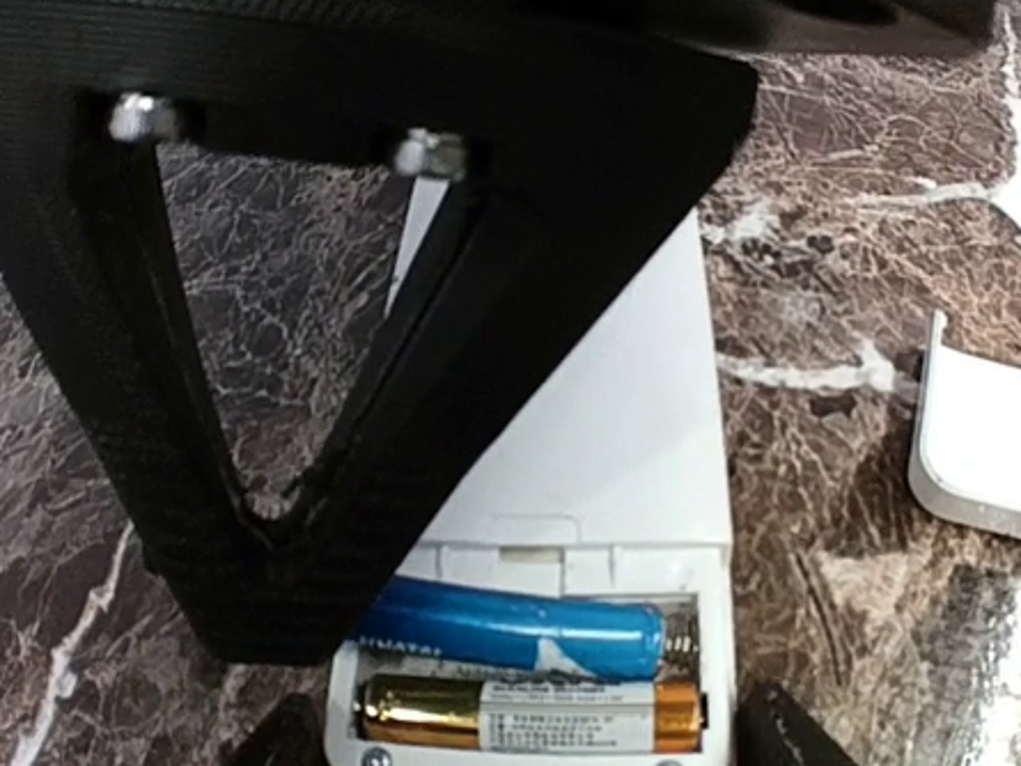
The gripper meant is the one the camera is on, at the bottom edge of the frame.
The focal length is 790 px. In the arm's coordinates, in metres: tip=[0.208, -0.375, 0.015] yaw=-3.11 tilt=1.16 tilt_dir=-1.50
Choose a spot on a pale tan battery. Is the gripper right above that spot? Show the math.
Pale tan battery: at (521, 716)
Going straight down, the gripper lands at: (534, 729)
Gap right in the image ≈ -0.001 m
Gap up in the image ≈ 0.000 m
Image right, in the arm's axes = (cos(yaw), sin(yaw)) = (cos(-3.11), sin(-3.11)) = (-1.000, -0.032)
Image up, in the arm's axes = (-sin(yaw), cos(yaw)) = (0.032, -1.000)
Move = gap right · image right + gap up · image up = -0.001 · (-1.000, -0.032) + 0.000 · (0.032, -1.000) = (0.001, 0.000) m
Goal = tip + move = (0.208, -0.375) + (0.001, 0.000) = (0.209, -0.375) m
Distance to move = √(0.001² + 0.000²) = 0.001 m
Lined up (within 0.02 m)? 0.001 < 0.02, so yes
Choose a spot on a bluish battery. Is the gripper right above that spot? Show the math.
Bluish battery: at (597, 641)
Going straight down, the gripper lands at: (534, 729)
Gap right in the image ≈ 0.009 m
Gap up in the image ≈ 0.010 m
Image right, in the arm's axes = (cos(yaw), sin(yaw)) = (cos(-3.11), sin(-3.11)) = (-1.000, -0.032)
Image up, in the arm's axes = (-sin(yaw), cos(yaw)) = (0.032, -1.000)
Move = gap right · image right + gap up · image up = 0.009 · (-1.000, -0.032) + 0.010 · (0.032, -1.000) = (-0.009, -0.010) m
Goal = tip + move = (0.208, -0.375) + (-0.009, -0.010) = (0.199, -0.385) m
Distance to move = √((-0.009)² + (-0.010)²) = 0.013 m
Lined up (within 0.02 m)? 0.013 < 0.02, so yes
